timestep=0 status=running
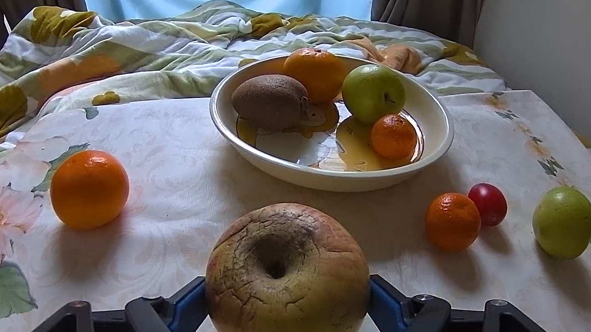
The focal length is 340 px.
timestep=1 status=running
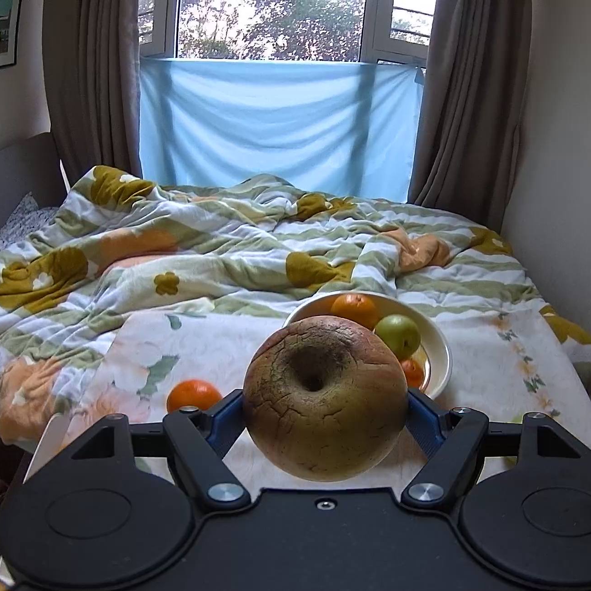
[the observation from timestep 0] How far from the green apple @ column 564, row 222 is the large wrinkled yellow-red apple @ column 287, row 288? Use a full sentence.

A string stretched from the large wrinkled yellow-red apple @ column 287, row 288 to the green apple @ column 564, row 222 would measure 19.7 centimeters.

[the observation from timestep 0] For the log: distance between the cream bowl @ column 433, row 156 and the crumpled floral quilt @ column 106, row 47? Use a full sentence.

In the real scene, the cream bowl @ column 433, row 156 and the crumpled floral quilt @ column 106, row 47 are separated by 84.0 centimeters, point to point.

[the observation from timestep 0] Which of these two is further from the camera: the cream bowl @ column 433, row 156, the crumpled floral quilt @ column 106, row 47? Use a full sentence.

Out of the cream bowl @ column 433, row 156 and the crumpled floral quilt @ column 106, row 47, the one further from the camera is the crumpled floral quilt.

